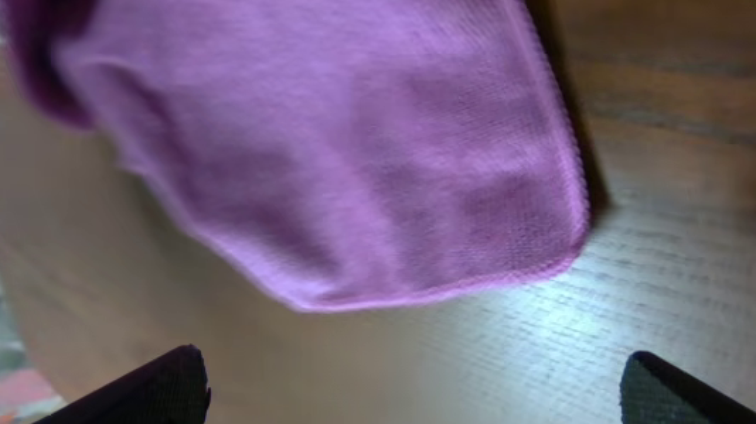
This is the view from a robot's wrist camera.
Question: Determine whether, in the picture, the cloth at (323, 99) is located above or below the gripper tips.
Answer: above

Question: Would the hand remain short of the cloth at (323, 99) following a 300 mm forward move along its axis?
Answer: nope

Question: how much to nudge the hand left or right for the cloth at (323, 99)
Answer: left by 33 mm

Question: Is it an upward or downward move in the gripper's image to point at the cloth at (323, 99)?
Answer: up

